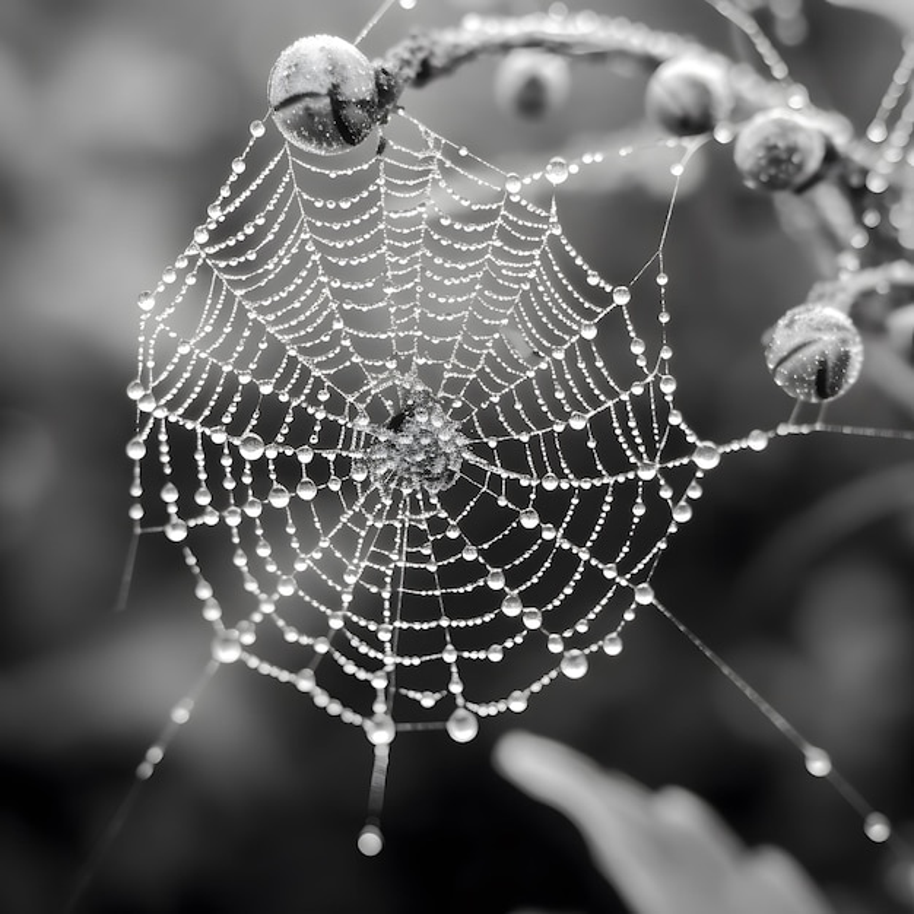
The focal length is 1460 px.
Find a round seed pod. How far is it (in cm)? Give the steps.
Position in the image: (323, 95)
Edges: (307, 37), (340, 151)
Size in the image = √((340 - 307)² + (151 - 37)²) = 119 px
True size ≈ 1.0 cm
Depth = focal length · true size / size in the image = 1460 · 1.0 / 119 = 12.3 cm
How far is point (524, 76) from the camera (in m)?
0.153
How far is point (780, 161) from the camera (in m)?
0.127
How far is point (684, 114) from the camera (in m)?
0.129
